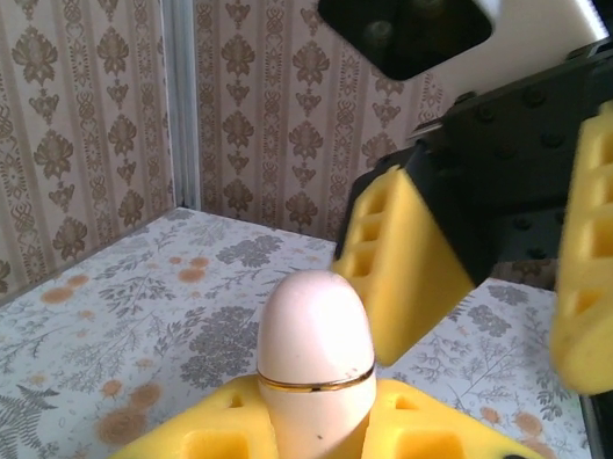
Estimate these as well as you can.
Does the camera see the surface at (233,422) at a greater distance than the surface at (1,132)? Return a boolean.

False

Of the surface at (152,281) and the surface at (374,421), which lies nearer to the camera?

The surface at (374,421)

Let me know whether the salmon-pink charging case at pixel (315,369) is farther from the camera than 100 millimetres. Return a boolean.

False

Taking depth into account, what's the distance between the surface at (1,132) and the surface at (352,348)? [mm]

665 millimetres

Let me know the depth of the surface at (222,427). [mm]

70 millimetres

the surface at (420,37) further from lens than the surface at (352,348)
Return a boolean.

True

